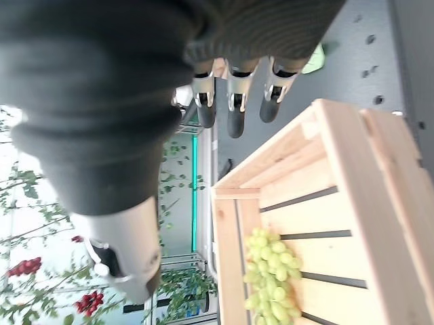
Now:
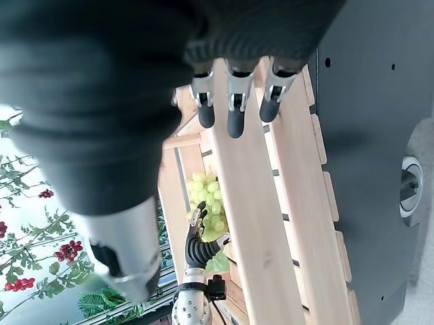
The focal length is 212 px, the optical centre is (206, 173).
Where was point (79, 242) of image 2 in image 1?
[102, 295]
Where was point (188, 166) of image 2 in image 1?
[247, 220]
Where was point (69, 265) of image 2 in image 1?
[84, 321]
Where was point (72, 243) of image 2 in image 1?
[95, 295]
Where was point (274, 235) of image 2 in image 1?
[412, 292]
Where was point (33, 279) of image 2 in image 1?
out of view
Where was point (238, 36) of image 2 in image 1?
on the gripper
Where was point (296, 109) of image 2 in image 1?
[408, 160]
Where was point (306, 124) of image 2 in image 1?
[421, 176]
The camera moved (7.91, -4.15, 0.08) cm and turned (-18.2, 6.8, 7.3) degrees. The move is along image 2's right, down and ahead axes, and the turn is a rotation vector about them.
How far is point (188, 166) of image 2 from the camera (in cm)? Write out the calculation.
Same point in image 1: (247, 220)
Lens distortion: small
With the camera's turn undone = (247, 220) rotated by (18.2, -6.8, -7.3) degrees = (222, 148)
Parallax in x = 222 - 188 = 34 px
Pixels from centre = 222 - 206 = 16 px
Depth = (focal length * move right - pixels from centre * move ahead) / parallax = (212 * 7.91 - 16 * 0.08) / 34 = (1676.92 - 1.28) / 34 = 1675.64 / 34 = 49.3 cm
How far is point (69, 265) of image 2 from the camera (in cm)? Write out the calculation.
Same point in image 1: (84, 321)
Lens distortion: small
With the camera's turn undone = (84, 321) rotated by (18.2, -6.8, -7.3) degrees = (86, 256)
Parallax in x = 86 - 69 = 17 px
Pixels from centre = 86 - 206 = -120 px
Depth = (focal length * move right - pixels from centre * move ahead) / parallax = (212 * 7.91 - (-120) * 0.08) / 17 = (1676.92 - (-9.6)) / 17 = 1686.52 / 17 = 99.2 cm
